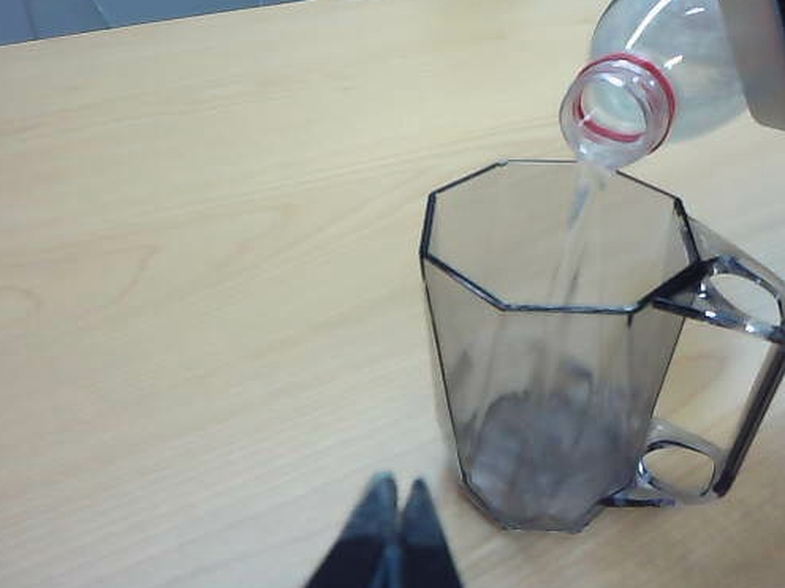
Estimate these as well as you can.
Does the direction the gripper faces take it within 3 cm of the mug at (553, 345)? Nope.
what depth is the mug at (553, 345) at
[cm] Its depth is about 18.6 cm.
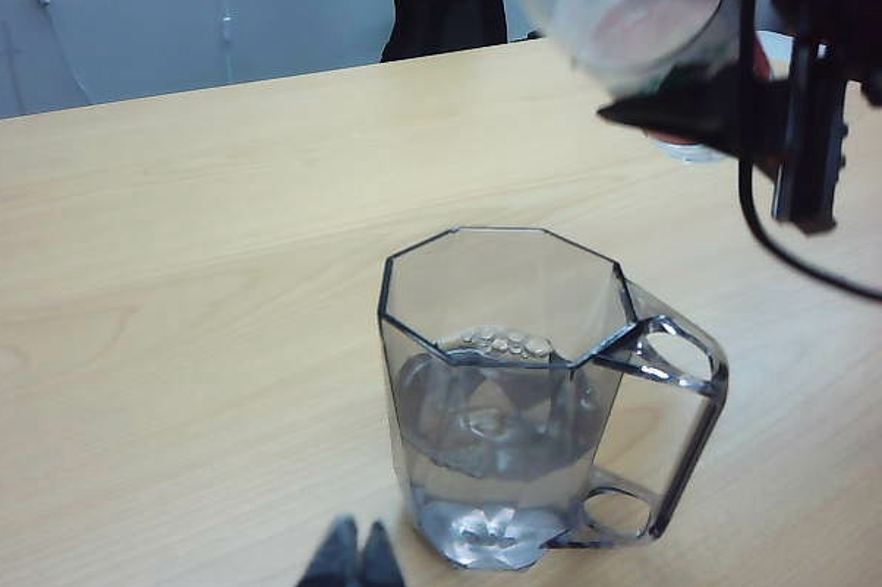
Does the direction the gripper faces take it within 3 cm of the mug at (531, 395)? Nope.
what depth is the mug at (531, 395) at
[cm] Its depth is about 18.6 cm.
